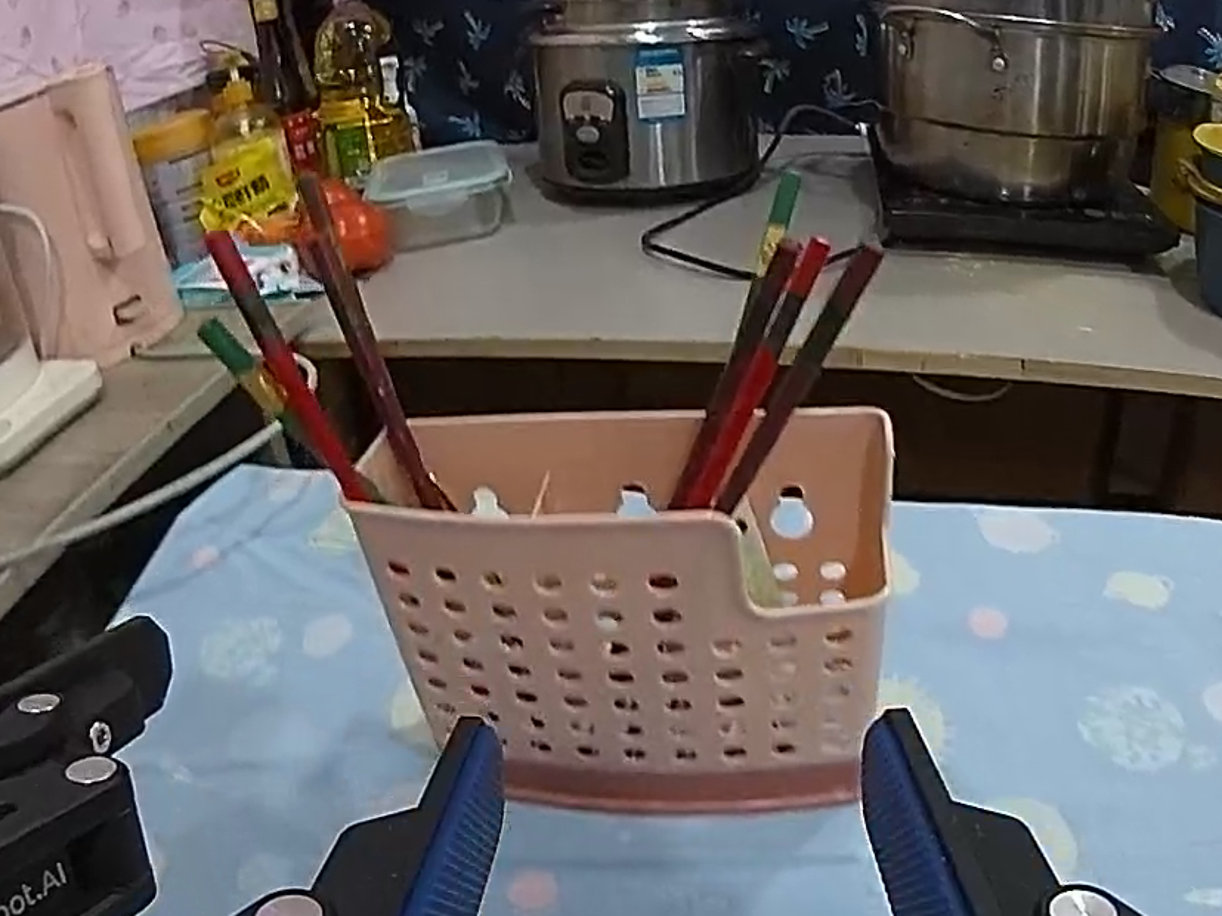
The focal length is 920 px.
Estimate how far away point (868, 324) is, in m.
0.67
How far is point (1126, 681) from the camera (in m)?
0.39
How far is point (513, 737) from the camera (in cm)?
35.2
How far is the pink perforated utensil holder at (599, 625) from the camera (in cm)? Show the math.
True size ≈ 17.9 cm
Opposite edges: (388, 618), (886, 608)
Size in pixels = √((886 − 388)² + (618 − 608)²) = 498 px
Depth = focal length × true size / size in pixels = 920 × 17.9 / 498 = 33.1 cm
